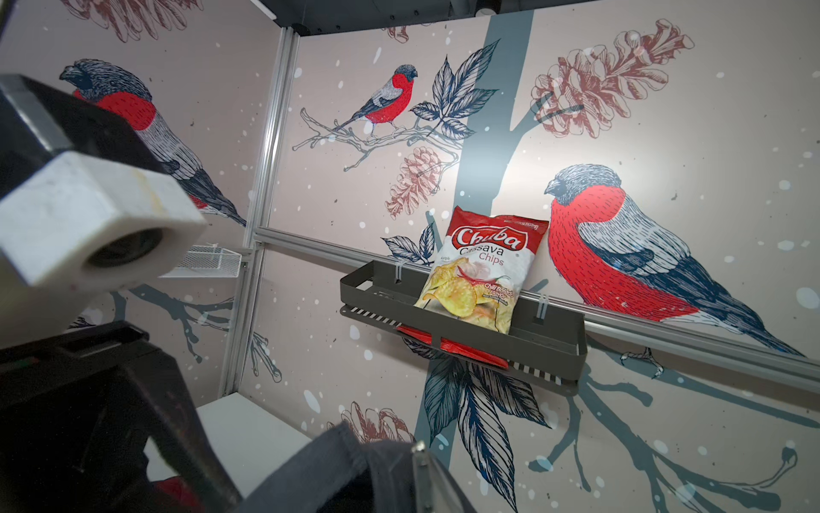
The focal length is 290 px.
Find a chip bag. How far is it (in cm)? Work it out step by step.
Pixel: (485, 257)
Endpoints: (441, 248), (524, 279)
Span in pixels = √((524 − 441)² + (279 − 248)²) = 89 px
Physical span ≈ 15.8 cm
Depth = focal length × physical span ÷ span in pixels = 290 × 15.8 ÷ 89 = 51.5 cm
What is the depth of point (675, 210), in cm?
46.8
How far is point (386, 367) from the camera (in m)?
0.673
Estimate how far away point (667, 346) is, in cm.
41.8
